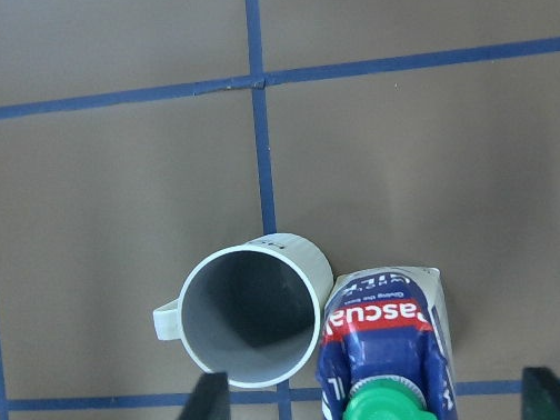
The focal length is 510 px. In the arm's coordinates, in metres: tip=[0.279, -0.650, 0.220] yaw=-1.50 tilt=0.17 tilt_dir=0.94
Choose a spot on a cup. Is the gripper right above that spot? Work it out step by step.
Cup: pixel (245, 317)
Spot straight below the gripper: (380, 348)
Error right in the image ~ -0.109 m
Error up in the image ~ -0.024 m, ignoring height (the point only appears above the landing spot because of the viewpoint)
Image right, in the arm's axes = (cos(yaw), sin(yaw)) = (cos(-1.50), sin(-1.50)) = (0.071, -0.997)
Image up, in the arm's axes = (-sin(yaw), cos(yaw)) = (0.997, 0.071)
Move = error right * image right + error up * image up = -0.109 * (0.071, -0.997) + (-0.024) * (0.997, 0.071) = (-0.032, 0.107) m
Target = tip + move = (0.279, -0.650) + (-0.032, 0.107) = (0.247, -0.543) m
Distance to move = sqrt((-0.032)**2 + 0.107**2) = 0.112 m
Lined up (within 0.02 m)? 0.112 >= 0.02, so no
